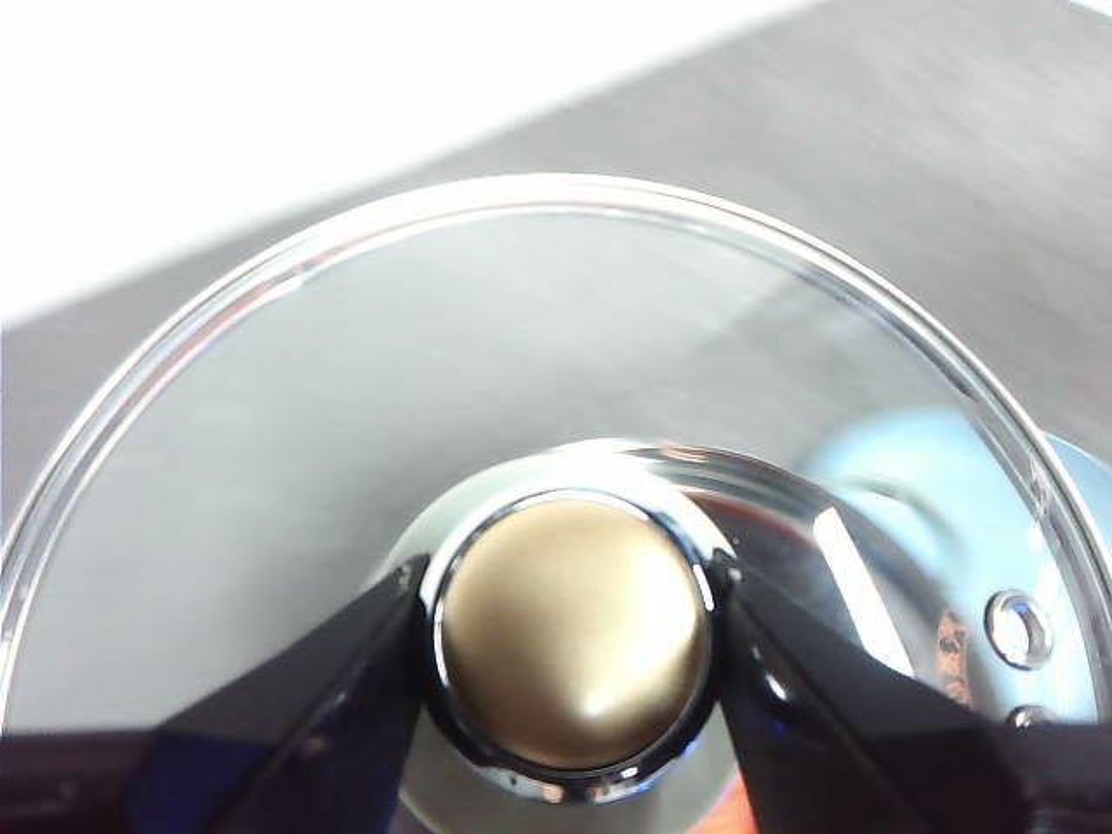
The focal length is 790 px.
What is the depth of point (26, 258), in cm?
58.2
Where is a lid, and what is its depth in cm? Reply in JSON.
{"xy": [442, 334], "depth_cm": 60.5}
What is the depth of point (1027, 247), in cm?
60.8
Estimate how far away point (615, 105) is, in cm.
77.4
